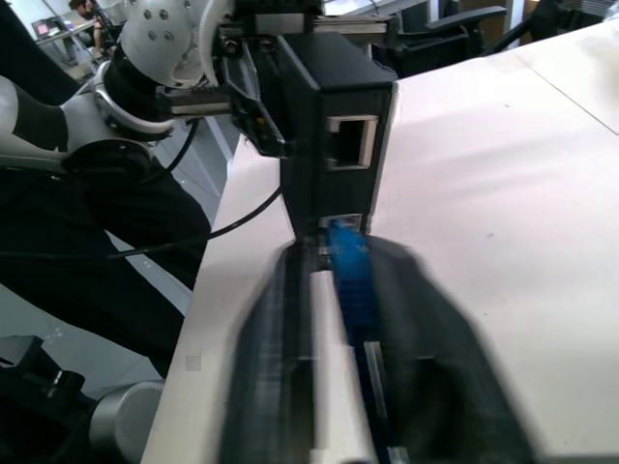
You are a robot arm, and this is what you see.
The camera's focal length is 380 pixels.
distance camera the spot at (353, 376)
1) 0.133 meters
2) 0.074 meters
-> 2)
distance camera the spot at (340, 20)
1) 0.148 meters
2) 0.075 meters
3) 0.293 meters
-> 1)
distance camera the spot at (512, 246)
1) 0.272 meters
2) 0.430 meters
-> 1)
distance camera the spot at (80, 180)
1) 0.176 meters
2) 0.103 meters
3) 0.513 meters
4) 0.300 meters
-> 4)
